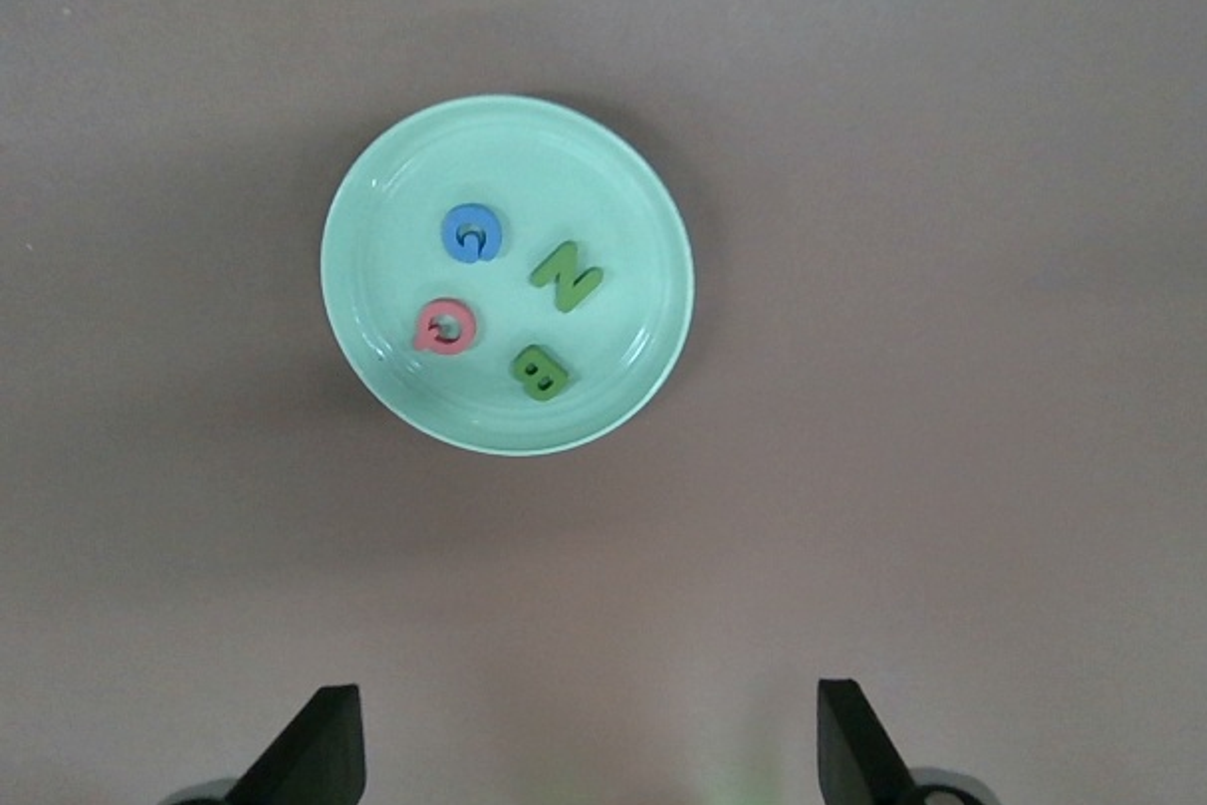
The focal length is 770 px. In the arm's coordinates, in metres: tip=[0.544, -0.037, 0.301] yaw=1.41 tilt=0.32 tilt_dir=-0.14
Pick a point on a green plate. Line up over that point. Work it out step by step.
Green plate: pixel (582, 210)
Where the gripper would land: (612, 295)
Offset right in the picture ≈ -0.016 m
Offset up in the picture ≈ 0.048 m
Picture right, in the arm's axes = (cos(yaw), sin(yaw)) = (cos(1.41), sin(1.41)) = (0.160, 0.987)
Picture up, in the arm's axes = (-sin(yaw), cos(yaw)) = (-0.987, 0.160)
Move = offset right × picture right + offset up × picture up = -0.016 × (0.160, 0.987) + 0.048 × (-0.987, 0.160) = (-0.050, -0.008) m
New position = tip + move = (0.544, -0.037) + (-0.050, -0.008) = (0.494, -0.045) m
Length of the move = √((-0.050)² + (-0.008)²) = 0.051 m
Lined up to begin with (within 0.02 m)? 0.051 ≥ 0.02, so no
